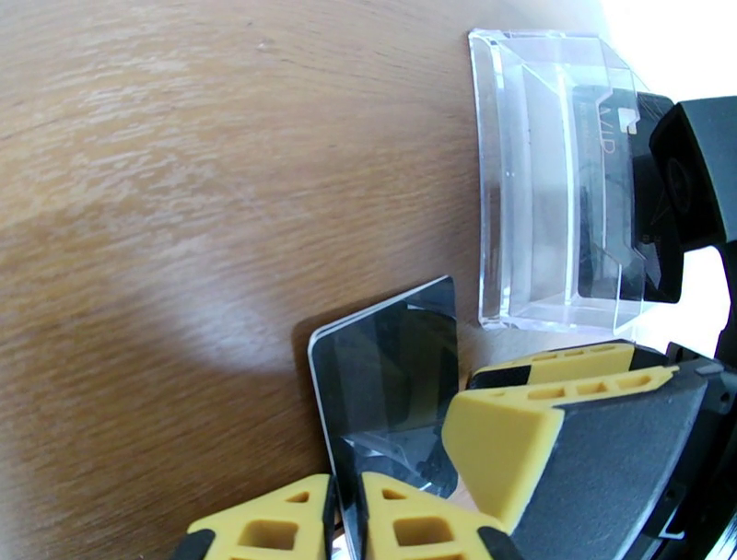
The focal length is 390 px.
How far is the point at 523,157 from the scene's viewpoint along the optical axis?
4.86 inches

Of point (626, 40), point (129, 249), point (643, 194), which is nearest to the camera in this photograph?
point (129, 249)

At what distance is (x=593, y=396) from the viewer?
0.233 ft

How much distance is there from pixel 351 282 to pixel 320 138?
0.102 feet

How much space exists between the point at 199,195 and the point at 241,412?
41 millimetres

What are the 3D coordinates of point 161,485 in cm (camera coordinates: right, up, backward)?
(-3.6, -3.8, -6.1)

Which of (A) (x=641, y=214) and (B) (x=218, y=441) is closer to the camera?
(B) (x=218, y=441)

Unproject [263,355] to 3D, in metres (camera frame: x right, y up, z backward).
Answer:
(-0.016, -0.012, -0.073)

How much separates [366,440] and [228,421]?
0.038 m

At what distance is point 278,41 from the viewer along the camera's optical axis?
0.064m

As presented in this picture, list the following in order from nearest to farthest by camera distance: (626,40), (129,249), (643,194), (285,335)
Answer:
(129,249) < (285,335) < (643,194) < (626,40)

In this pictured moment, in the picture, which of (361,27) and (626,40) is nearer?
(361,27)

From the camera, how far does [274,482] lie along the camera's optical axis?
78 mm

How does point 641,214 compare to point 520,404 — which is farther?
point 641,214

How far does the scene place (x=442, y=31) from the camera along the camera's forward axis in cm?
9.5

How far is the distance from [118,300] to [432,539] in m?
0.072

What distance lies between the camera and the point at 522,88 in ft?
0.380

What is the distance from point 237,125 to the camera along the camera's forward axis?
6.3 centimetres

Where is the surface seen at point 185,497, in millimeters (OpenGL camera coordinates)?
(-33, -42, -64)

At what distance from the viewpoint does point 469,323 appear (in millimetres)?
118

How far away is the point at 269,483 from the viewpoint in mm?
77

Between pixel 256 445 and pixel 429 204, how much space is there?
71 millimetres
